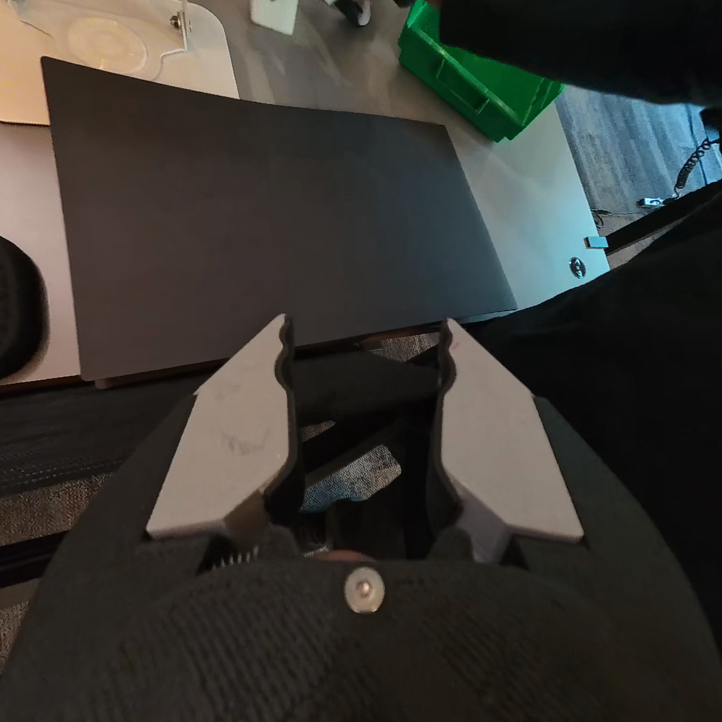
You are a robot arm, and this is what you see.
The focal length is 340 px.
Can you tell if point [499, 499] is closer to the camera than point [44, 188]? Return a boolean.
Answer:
true
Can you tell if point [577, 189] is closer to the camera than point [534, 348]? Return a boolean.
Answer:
false
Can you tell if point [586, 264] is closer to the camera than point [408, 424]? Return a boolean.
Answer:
false
